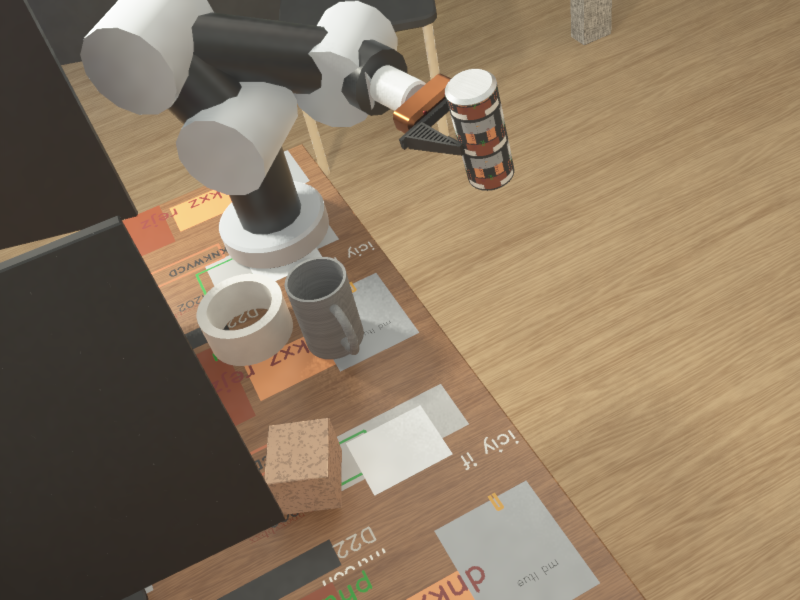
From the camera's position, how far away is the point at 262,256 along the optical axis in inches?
39.66

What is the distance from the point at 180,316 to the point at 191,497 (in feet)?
1.459

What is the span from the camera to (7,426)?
0.475m

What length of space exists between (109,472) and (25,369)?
0.361ft

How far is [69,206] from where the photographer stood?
0.901 meters

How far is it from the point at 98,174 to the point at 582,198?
161.3 centimetres

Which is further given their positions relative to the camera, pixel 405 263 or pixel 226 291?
pixel 405 263

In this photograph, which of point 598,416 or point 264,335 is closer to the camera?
point 264,335

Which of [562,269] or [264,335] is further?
[562,269]

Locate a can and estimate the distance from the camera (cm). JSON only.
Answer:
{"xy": [480, 128], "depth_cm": 83.4}

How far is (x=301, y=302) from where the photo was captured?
844 mm

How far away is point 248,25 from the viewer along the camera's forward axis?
911 mm

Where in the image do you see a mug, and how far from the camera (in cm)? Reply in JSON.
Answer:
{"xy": [327, 310], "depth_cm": 85.2}

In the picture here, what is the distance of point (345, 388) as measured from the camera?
877 mm

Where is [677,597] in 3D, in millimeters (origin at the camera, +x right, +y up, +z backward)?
(504, -540, -1483)

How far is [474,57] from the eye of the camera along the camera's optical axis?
9.324 feet

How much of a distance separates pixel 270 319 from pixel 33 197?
28.8cm

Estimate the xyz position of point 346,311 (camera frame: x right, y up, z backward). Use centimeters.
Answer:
(-5.7, -1.2, -87.1)

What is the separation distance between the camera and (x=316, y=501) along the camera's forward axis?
768mm
